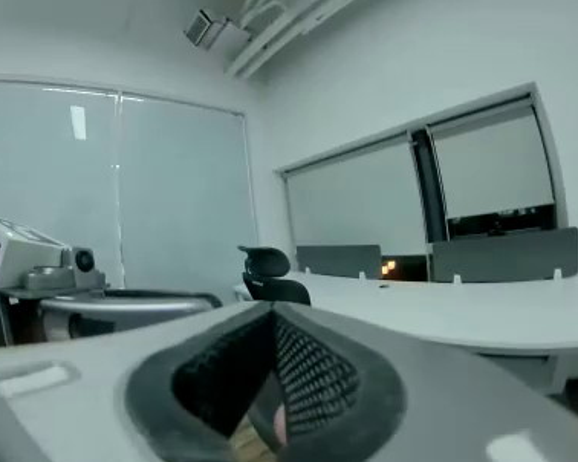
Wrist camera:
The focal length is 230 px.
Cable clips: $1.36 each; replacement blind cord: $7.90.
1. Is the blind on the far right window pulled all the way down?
No, it stops short and leaves a dark gap at the bottom.
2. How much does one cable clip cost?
$1.36
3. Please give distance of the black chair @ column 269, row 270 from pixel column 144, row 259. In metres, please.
0.96
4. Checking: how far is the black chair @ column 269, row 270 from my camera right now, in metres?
1.18
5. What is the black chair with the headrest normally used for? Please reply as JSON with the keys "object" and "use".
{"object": "black chair", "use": "sitting on while working"}
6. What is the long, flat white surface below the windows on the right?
A white desk
